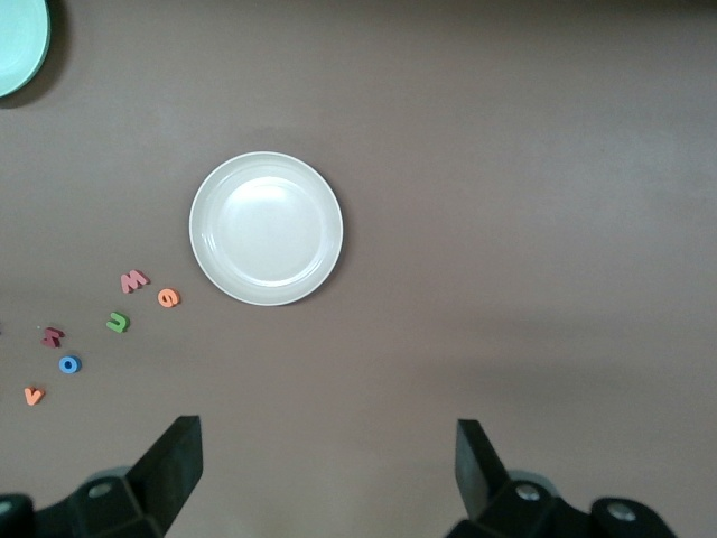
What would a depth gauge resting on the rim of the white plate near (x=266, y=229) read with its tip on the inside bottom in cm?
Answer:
1.8cm
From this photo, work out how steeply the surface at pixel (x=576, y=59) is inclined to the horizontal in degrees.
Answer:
0 degrees
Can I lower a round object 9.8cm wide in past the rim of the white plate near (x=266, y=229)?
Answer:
yes
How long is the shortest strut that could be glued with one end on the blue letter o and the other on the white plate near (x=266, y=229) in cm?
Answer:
23.2cm
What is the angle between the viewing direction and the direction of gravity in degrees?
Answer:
8 degrees
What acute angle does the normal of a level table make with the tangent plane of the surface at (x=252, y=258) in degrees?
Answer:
90 degrees
